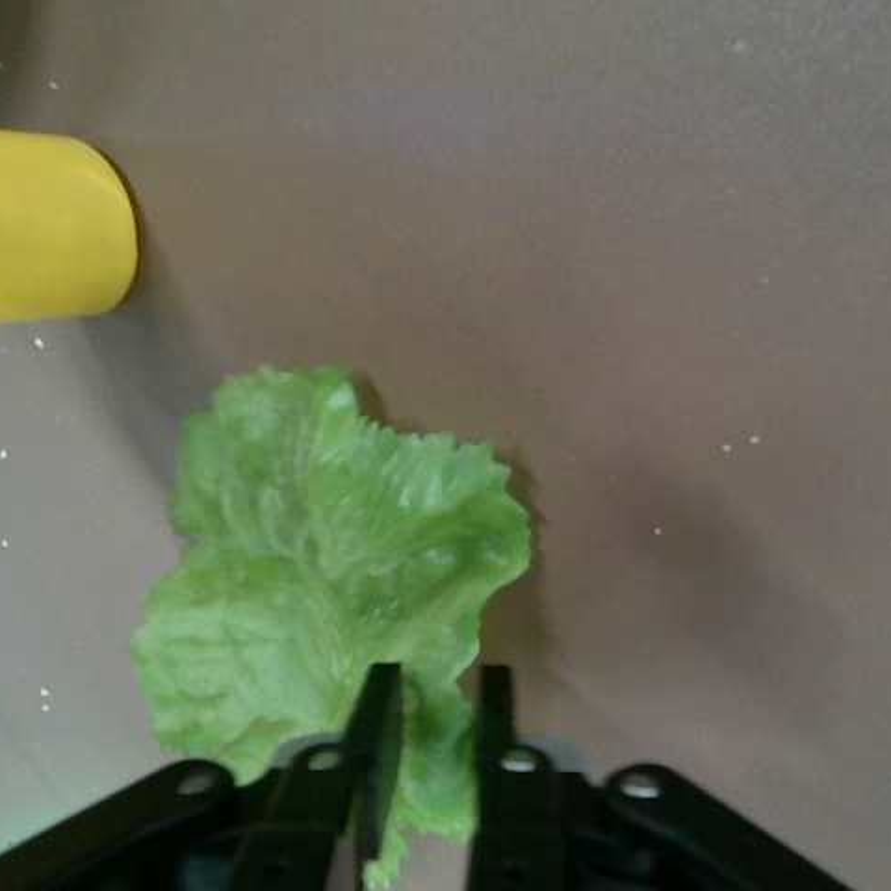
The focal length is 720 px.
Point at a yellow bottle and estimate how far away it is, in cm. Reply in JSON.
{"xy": [13, 223], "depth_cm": 16.3}
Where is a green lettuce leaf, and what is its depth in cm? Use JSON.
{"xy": [357, 542], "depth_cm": 14.8}
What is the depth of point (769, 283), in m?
0.117
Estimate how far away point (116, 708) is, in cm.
27.2
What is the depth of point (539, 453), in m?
0.147
